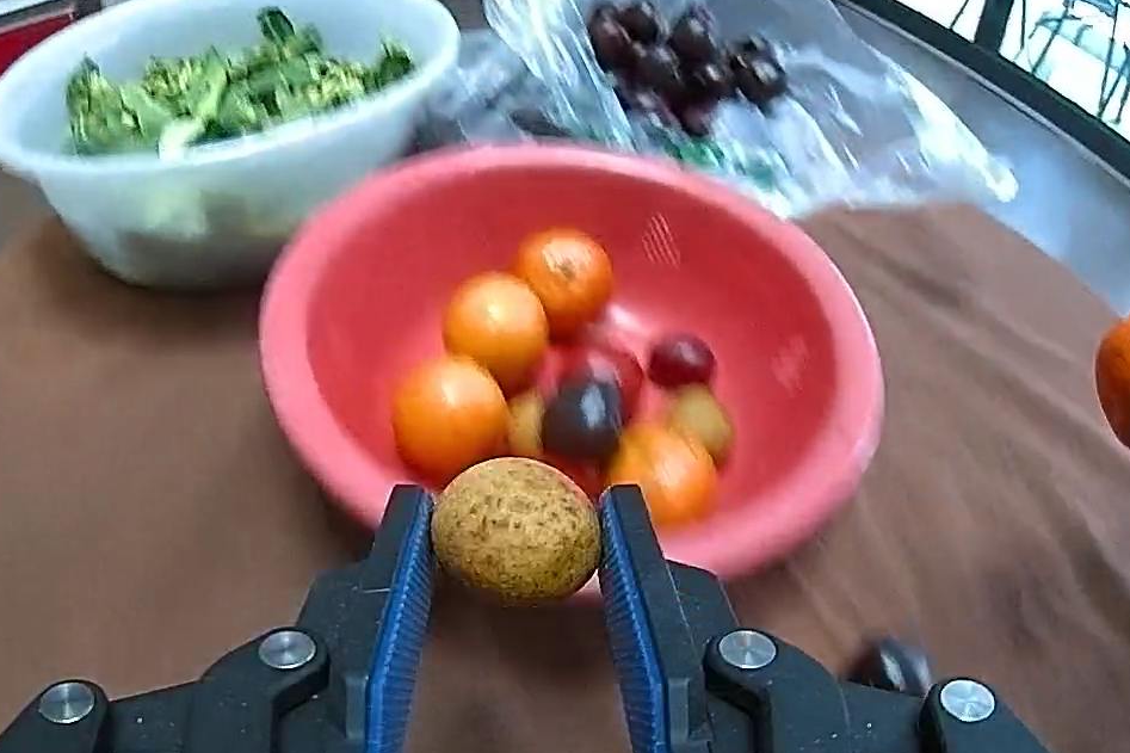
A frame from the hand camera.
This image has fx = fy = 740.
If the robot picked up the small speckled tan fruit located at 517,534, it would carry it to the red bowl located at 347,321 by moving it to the left in the frame.
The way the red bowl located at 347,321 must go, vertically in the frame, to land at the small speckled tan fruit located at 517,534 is down.
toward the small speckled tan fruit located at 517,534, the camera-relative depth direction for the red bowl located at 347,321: closer
